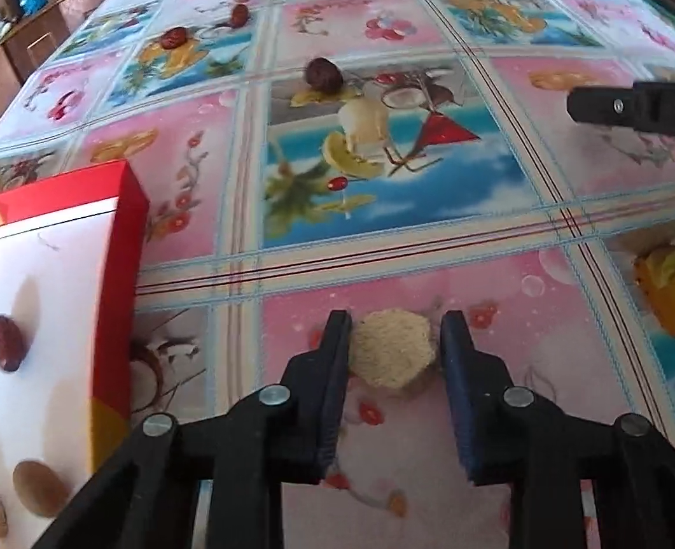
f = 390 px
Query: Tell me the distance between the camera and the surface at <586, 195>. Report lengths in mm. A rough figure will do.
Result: Around 154 millimetres.
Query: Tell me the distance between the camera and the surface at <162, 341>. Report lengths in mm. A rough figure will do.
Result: Around 144 millimetres.
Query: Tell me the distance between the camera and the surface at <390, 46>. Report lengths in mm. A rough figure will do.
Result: Around 235 millimetres.
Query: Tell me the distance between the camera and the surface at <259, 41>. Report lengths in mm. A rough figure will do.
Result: Around 264 millimetres.
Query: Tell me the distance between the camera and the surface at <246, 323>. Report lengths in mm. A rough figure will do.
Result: Around 145 millimetres.
